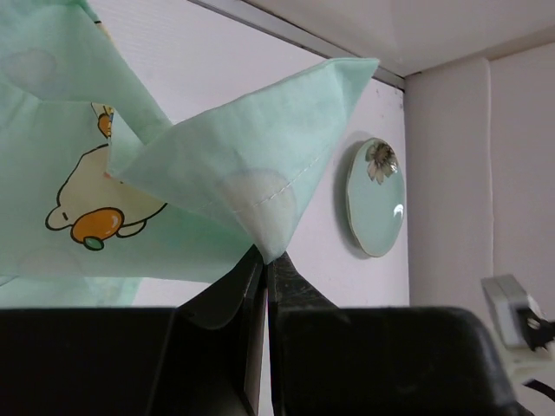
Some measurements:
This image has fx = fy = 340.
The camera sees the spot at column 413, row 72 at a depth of 70.4 cm.
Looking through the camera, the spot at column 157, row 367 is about 3.3 cm away.
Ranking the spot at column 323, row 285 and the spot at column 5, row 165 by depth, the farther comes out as the spot at column 323, row 285.
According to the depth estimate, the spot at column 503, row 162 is 63.7 cm from the camera.
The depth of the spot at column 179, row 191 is 16.1 cm.
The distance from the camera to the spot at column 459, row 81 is 67.5 cm.
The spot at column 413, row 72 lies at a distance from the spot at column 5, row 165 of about 71.7 cm.
